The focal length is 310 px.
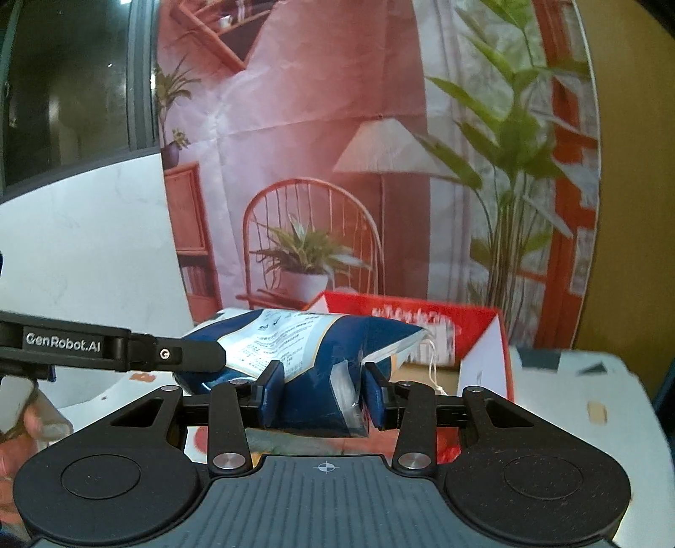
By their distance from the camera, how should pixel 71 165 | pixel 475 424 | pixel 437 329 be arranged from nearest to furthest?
pixel 475 424 → pixel 437 329 → pixel 71 165

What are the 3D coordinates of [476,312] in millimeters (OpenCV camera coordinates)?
(240, 27, 453)

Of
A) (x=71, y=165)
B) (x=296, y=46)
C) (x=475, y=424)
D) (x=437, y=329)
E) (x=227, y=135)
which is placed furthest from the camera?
(x=71, y=165)

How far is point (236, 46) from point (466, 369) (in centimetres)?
94.7

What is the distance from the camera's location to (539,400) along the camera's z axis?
1.322 ft

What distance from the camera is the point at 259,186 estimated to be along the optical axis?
0.80 metres

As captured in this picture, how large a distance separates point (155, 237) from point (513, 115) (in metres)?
1.27

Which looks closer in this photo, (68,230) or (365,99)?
(365,99)

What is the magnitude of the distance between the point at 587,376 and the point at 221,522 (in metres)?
0.65

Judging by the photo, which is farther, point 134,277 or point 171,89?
point 134,277

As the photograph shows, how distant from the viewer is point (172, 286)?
1247mm

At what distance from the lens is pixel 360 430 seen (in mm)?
128

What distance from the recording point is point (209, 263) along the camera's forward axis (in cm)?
98.9

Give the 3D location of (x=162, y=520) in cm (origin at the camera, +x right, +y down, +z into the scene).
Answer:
(-2.6, 3.7, 3.7)

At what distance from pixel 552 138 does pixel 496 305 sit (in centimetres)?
40.1

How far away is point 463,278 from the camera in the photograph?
2.196 ft

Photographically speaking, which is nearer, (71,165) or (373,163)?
(373,163)

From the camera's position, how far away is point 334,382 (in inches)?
5.23

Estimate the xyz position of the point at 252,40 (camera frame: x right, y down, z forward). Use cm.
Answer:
(-18.8, -68.1, 62.2)

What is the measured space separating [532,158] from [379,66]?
38.0 centimetres

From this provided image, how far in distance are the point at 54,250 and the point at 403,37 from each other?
1365 mm

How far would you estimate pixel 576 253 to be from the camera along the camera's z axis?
51.5cm

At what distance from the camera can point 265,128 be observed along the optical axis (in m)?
0.72
